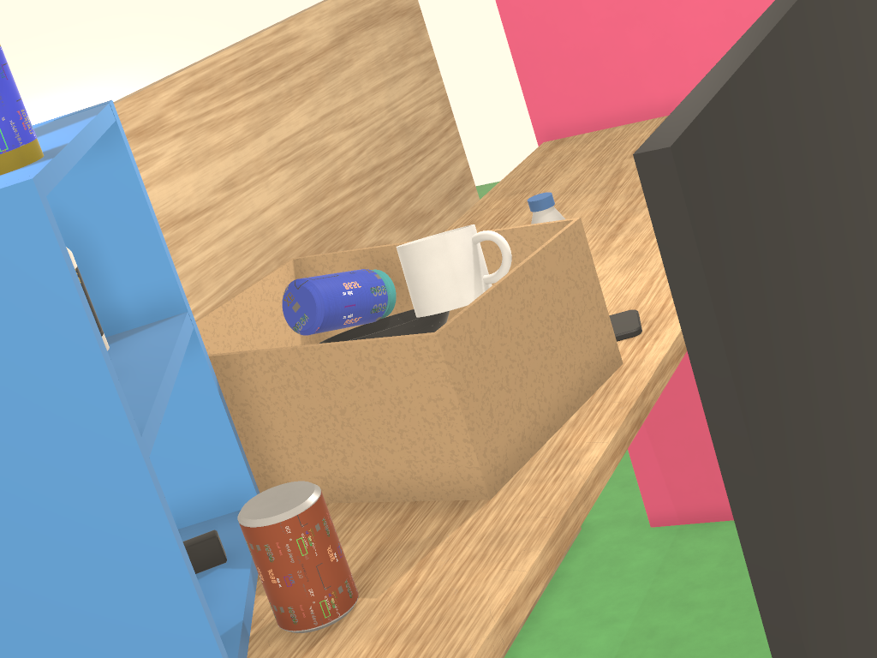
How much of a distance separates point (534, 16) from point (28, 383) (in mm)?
1830

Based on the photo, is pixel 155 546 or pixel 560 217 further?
pixel 560 217

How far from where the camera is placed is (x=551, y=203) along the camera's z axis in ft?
5.94

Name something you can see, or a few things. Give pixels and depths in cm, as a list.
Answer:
- mug (450,269): 160.0 cm
- jar (337,301): 168.1 cm

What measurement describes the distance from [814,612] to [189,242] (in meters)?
1.43

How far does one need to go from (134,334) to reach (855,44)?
28.07 inches

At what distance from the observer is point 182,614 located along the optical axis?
1.21 m

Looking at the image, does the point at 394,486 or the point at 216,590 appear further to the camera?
the point at 394,486

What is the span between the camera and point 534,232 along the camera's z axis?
1.67 metres

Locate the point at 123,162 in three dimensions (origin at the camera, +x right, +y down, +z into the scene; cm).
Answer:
(-29.7, -15.7, 146.9)

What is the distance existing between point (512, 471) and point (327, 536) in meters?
0.25

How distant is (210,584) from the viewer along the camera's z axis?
1.43m

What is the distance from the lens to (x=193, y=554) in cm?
145.0

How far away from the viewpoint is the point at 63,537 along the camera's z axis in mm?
1183

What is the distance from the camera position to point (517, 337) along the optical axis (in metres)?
1.52

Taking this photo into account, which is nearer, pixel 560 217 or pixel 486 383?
pixel 486 383

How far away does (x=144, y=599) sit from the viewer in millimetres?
1202

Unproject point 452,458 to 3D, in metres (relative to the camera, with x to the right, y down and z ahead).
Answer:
(0.013, 0.121, 1.458)
